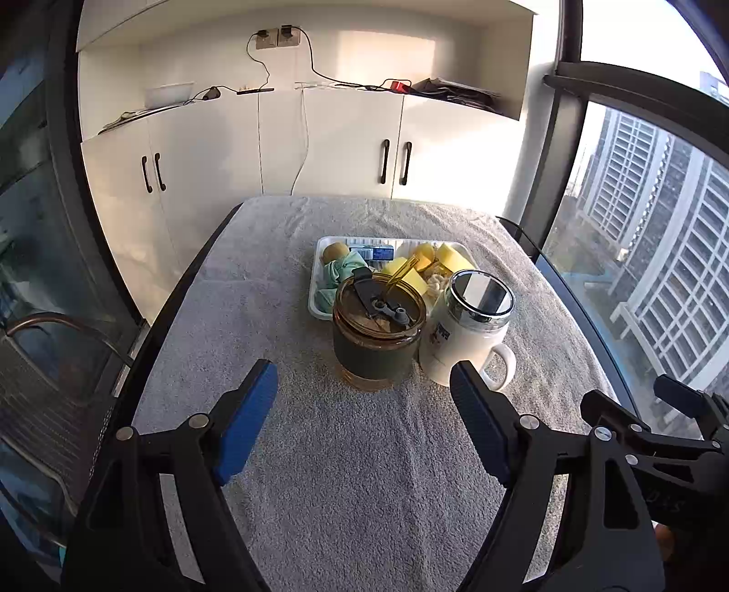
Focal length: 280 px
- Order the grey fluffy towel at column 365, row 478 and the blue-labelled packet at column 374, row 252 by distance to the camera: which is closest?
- The grey fluffy towel is in front.
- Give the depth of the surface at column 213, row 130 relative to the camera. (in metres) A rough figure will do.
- Roughly 0.61m.
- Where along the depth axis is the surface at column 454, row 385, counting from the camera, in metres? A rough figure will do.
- 0.11m.
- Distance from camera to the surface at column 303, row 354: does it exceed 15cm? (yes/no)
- Yes
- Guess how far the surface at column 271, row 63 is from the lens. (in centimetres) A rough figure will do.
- Depth: 77cm.
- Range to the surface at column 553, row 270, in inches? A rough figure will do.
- 21in from the camera.
